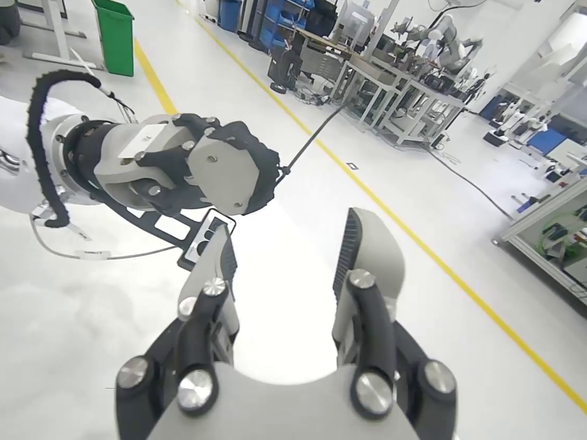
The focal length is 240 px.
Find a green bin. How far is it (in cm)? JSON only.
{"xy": [115, 34], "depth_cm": 191.9}
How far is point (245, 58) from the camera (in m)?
4.029
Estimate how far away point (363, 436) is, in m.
0.050
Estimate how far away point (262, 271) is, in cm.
47.6
